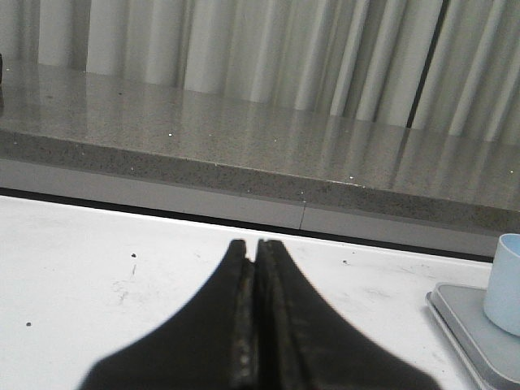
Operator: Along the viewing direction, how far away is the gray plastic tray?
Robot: About 36.8 cm
